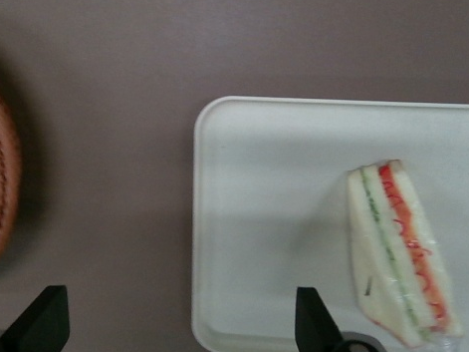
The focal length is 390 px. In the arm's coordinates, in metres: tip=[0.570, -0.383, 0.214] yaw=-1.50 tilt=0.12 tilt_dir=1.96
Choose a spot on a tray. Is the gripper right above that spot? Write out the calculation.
Tray: pixel (274, 157)
Where the gripper would land: (225, 178)
Error right in the image: about 0.045 m
Error up in the image: about 0.021 m
Image right, in the arm's axes = (cos(yaw), sin(yaw)) = (cos(-1.50), sin(-1.50)) = (0.071, -0.997)
Image up, in the arm's axes = (-sin(yaw), cos(yaw)) = (0.997, 0.071)
Move = error right * image right + error up * image up = 0.045 * (0.071, -0.997) + 0.021 * (0.997, 0.071) = (0.024, -0.043) m
New position = tip + move = (0.570, -0.383) + (0.024, -0.043) = (0.594, -0.426) m
Length of the move = sqrt(0.024^2 + (-0.043)^2) = 0.049 m
Lined up (within 0.02 m)? 0.049 >= 0.02, so no
